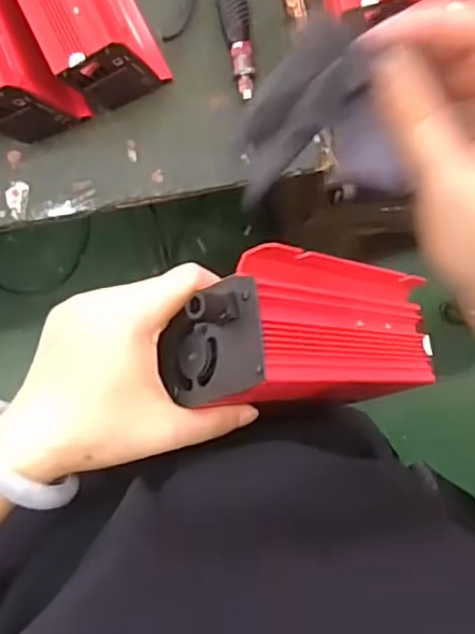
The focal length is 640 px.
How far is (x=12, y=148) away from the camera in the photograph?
0.60m

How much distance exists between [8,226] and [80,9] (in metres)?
0.23

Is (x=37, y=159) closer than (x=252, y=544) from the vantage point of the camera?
No

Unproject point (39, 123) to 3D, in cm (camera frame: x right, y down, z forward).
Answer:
(-17.4, -17.0, 55.1)

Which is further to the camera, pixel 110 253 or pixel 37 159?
pixel 110 253

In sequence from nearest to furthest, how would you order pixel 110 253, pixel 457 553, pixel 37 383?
pixel 457 553 → pixel 37 383 → pixel 110 253

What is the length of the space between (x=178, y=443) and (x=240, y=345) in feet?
0.21

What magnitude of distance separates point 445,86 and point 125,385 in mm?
211

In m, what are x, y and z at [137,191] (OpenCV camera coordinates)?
(-0.098, -0.122, 0.617)

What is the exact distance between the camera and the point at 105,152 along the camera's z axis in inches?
24.08

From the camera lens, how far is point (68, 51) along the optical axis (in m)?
0.47

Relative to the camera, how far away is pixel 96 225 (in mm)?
1314

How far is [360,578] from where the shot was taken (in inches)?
9.26

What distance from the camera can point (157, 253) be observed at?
51.69 inches

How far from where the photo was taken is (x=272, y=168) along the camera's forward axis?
0.25 meters

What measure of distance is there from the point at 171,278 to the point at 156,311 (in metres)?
0.02

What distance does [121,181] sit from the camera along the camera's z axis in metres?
0.61

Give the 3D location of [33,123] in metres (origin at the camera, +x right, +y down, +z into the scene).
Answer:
(-0.176, -0.168, 0.545)

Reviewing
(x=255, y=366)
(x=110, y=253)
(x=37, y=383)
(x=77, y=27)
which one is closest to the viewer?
(x=255, y=366)

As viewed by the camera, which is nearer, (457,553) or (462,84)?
(462,84)

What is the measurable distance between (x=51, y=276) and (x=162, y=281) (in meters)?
1.04

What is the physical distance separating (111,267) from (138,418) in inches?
40.59

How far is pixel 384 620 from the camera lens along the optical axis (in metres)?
0.22
